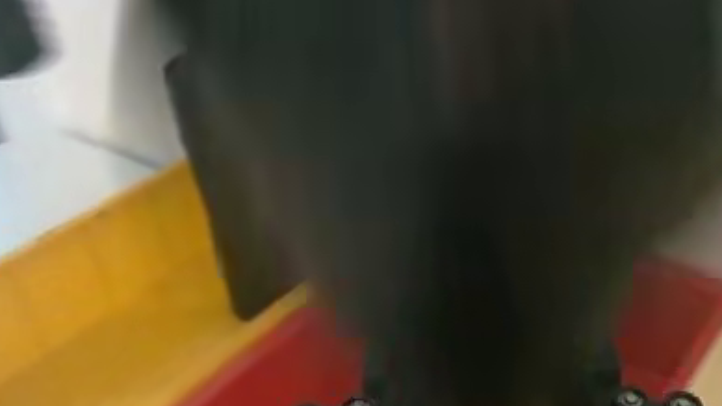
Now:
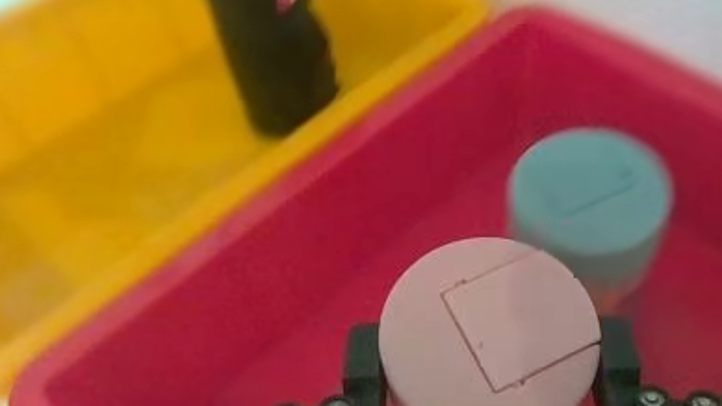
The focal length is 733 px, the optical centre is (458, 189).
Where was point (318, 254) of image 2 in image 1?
hidden
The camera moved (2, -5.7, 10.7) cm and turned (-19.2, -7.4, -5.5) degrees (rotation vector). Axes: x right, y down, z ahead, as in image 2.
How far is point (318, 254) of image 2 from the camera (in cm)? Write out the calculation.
Match in image 1: hidden, so can't triangulate
Depth ≈ 26.0 cm
